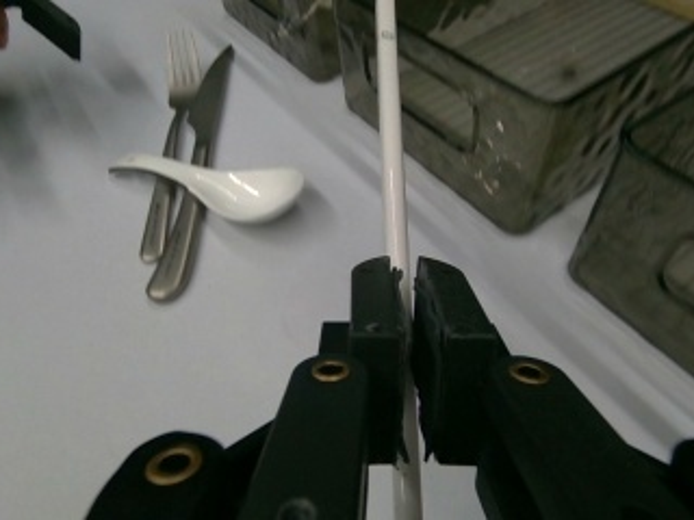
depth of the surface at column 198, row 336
About 21.5cm

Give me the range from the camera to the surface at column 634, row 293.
About 18.3cm

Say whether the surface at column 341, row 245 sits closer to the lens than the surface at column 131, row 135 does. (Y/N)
Y

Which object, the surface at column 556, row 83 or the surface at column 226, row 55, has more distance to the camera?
The surface at column 226, row 55

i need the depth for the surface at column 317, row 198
About 25.9cm

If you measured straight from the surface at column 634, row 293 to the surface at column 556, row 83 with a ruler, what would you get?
About 17.2cm

